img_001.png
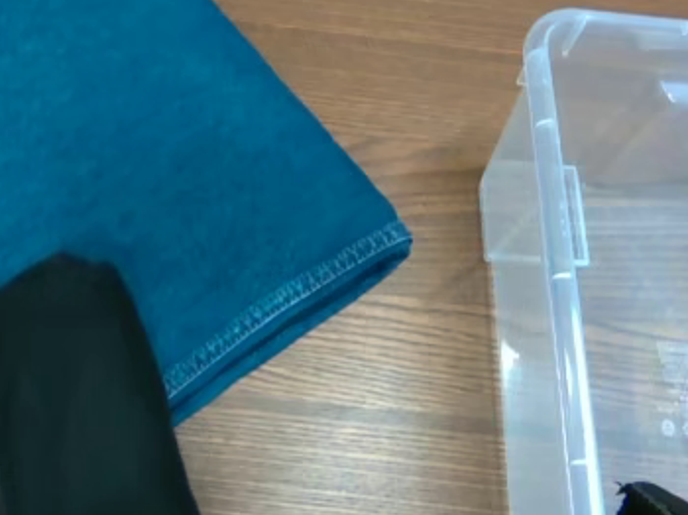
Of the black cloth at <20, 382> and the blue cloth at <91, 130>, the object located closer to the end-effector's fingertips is the black cloth.
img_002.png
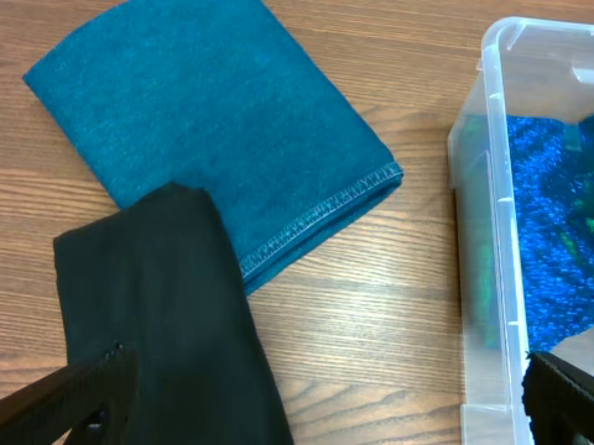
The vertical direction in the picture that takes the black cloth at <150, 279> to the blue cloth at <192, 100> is up.
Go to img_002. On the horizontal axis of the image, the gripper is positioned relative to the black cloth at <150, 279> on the right.
